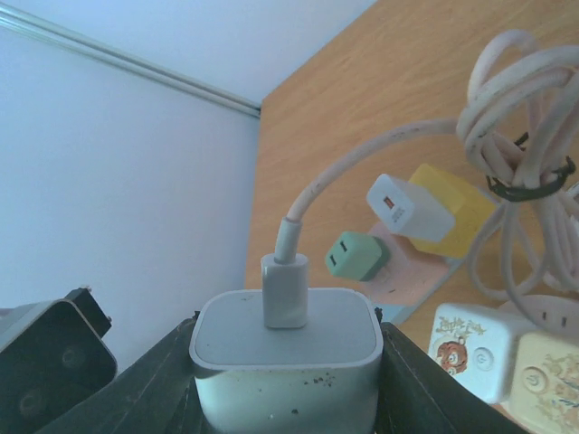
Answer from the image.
The image puts the white plug near 404,205 at a depth of 0.260 metres.
The true width of the white plug near 404,205 is 0.070 metres.
